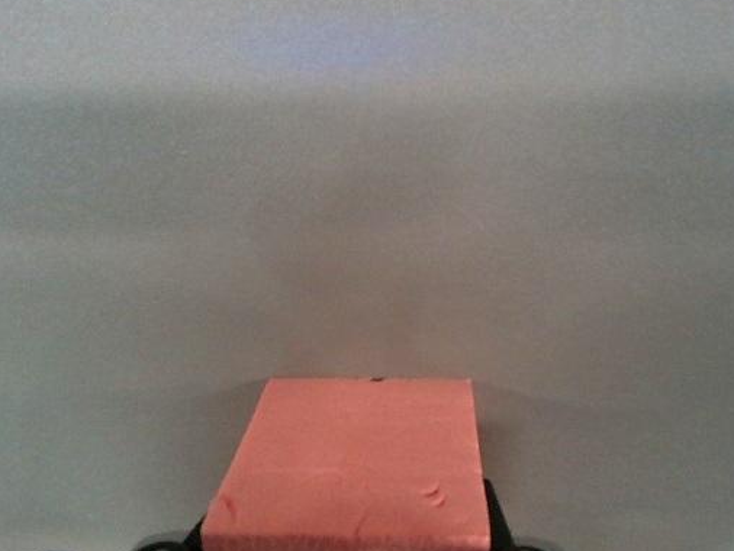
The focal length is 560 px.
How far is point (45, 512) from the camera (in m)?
0.194
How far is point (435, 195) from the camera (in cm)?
13.5
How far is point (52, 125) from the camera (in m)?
0.131
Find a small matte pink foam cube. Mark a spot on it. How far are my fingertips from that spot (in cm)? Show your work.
Where the fingertips would meet: at (362, 521), depth: about 16.4 cm
Small matte pink foam cube: at (345, 527), depth: about 11.5 cm
Forward = object depth - fingertip depth = 11.5 - 16.4 = -4.9 cm
Right of the fingertips: about 0.0 cm
Down from the fingertips: about -1.8 cm
Total distance = sqrt(forward^2 + right^2 + down^2) = sqrt((-4.9)^2 + 0.0^2 + (-1.8)^2) = 5.2 cm
